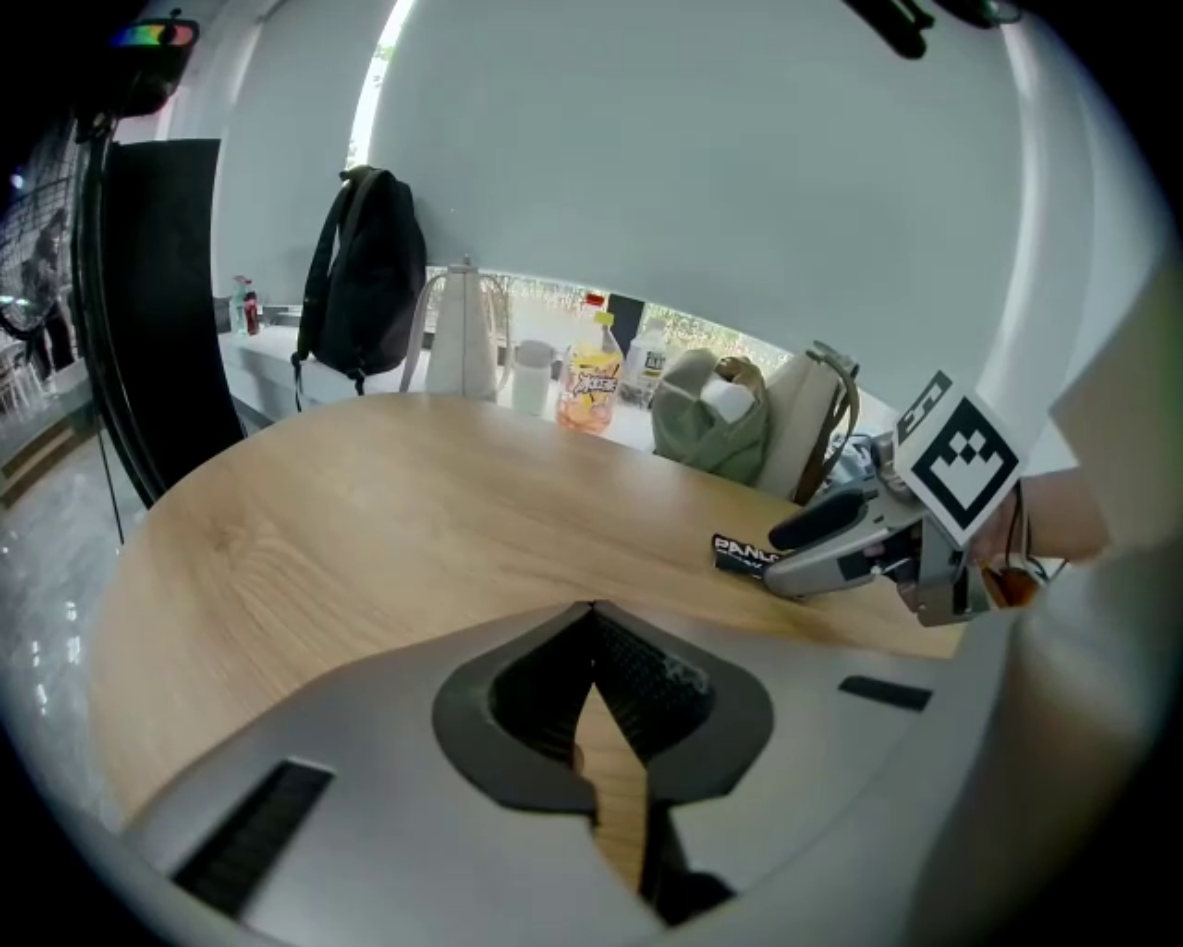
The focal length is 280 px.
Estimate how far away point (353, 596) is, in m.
0.13
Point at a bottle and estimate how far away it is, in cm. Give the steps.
Position in the image: (588, 380)
Endpoints: (564, 358), (620, 370)
Span in pixels = sqrt((620 - 564)^2 + (370 - 358)^2) = 57 px
Actual span: about 8.9 cm
Distance from the camera = focal length * actual span / span in pixels = 280 * 8.9 / 57 = 43.7 cm
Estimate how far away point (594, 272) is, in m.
0.48
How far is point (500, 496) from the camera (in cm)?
22.5
